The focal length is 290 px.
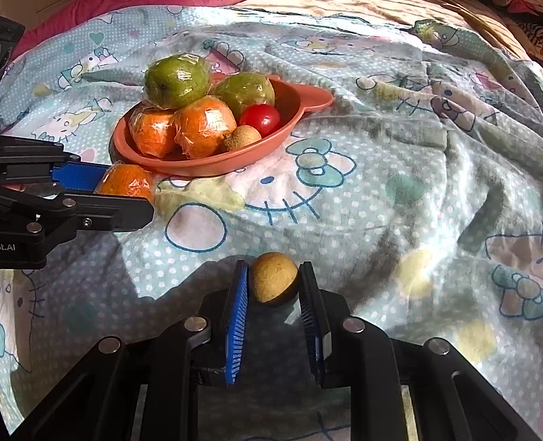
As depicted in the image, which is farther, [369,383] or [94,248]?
[94,248]

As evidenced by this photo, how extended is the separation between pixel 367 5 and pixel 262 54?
1.487 feet

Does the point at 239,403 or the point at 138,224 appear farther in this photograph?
the point at 138,224

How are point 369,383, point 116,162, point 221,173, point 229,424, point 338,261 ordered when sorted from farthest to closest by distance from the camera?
1. point 116,162
2. point 221,173
3. point 338,261
4. point 229,424
5. point 369,383

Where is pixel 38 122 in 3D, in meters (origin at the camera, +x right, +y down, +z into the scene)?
(-0.314, -0.125, 0.268)

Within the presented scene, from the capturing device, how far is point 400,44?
302 millimetres

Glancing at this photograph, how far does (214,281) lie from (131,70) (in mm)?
273

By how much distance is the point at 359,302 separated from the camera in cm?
11.1

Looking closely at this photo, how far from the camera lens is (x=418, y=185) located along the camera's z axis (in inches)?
5.27

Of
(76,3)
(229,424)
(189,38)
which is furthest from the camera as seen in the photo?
(76,3)

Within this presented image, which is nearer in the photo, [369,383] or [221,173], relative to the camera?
[369,383]

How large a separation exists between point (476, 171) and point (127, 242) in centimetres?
21.0

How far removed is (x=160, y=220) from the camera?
0.503ft

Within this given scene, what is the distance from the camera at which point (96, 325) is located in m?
0.116

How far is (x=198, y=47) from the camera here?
283 millimetres

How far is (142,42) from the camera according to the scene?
378 mm

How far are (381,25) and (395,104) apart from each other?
309 mm

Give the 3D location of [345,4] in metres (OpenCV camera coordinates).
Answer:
(0.164, -0.473, 0.478)

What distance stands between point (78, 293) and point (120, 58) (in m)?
0.364

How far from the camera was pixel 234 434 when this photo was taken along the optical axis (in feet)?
0.248

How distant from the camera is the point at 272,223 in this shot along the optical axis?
142 mm

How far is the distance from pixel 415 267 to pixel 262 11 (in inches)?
19.88

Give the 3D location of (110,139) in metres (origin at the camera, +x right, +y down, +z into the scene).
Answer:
(-0.142, -0.069, 0.213)
